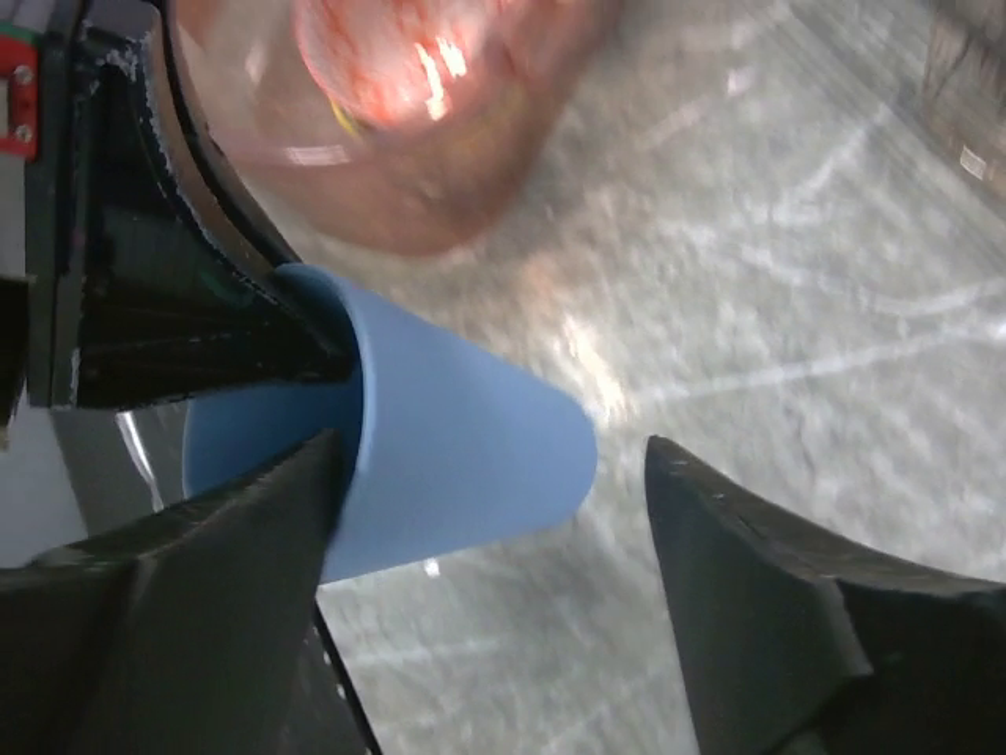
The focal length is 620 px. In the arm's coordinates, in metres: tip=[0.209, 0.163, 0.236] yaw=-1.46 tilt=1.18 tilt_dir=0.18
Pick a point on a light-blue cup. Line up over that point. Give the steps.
Light-blue cup: pixel (469, 452)
Spot straight below the gripper: (528, 482)
Offset right in the image ≈ -0.012 m
Offset up in the image ≈ 0.003 m
Image right, in the arm's axes = (cos(yaw), sin(yaw)) = (cos(-1.46), sin(-1.46)) = (0.111, -0.994)
Image up, in the arm's axes = (-sin(yaw), cos(yaw)) = (0.994, 0.111)
Move = offset right × image right + offset up × image up = -0.012 × (0.111, -0.994) + 0.003 × (0.994, 0.111) = (0.002, 0.012) m
New position = tip + move = (0.209, 0.163) + (0.002, 0.012) = (0.211, 0.175) m
Distance to move = √(0.002² + 0.012²) = 0.012 m
Lined up before moving (within 0.02 m)? 0.012 < 0.02, so yes
